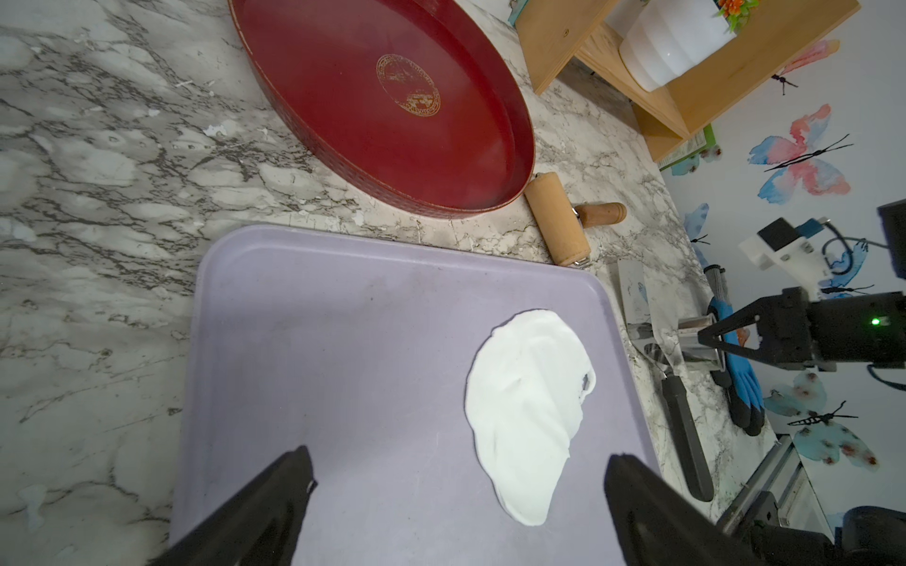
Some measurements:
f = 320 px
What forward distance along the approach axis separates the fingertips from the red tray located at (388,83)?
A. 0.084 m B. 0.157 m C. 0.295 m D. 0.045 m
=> C
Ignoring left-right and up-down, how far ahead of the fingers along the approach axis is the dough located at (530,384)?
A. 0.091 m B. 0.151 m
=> B
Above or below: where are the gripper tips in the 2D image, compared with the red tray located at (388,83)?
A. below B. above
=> A
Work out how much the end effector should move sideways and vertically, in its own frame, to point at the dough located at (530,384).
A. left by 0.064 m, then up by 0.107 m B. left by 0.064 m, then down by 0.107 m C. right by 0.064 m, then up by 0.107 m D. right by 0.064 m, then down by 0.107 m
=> D
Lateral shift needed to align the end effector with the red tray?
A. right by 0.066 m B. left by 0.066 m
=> B
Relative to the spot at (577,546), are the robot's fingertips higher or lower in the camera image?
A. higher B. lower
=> A
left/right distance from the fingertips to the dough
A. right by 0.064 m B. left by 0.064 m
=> A
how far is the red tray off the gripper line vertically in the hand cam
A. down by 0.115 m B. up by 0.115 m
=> B
